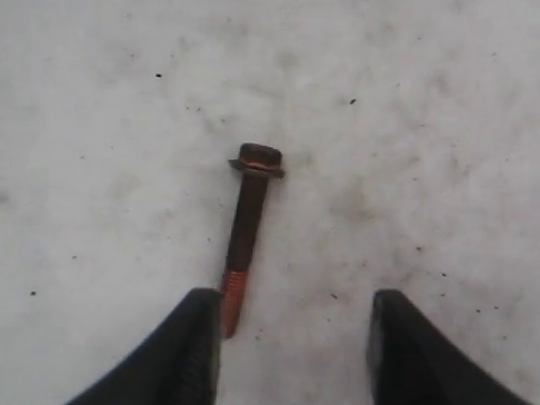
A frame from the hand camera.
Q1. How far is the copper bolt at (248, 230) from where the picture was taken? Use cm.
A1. 20.5 cm

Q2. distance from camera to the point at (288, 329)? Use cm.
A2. 21.8 cm

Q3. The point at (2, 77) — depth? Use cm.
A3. 20.3 cm

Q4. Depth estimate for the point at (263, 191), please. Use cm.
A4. 20.4 cm

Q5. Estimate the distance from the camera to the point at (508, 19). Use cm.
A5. 20.5 cm

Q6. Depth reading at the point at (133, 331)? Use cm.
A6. 21.6 cm

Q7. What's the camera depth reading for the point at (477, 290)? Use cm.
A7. 21.8 cm

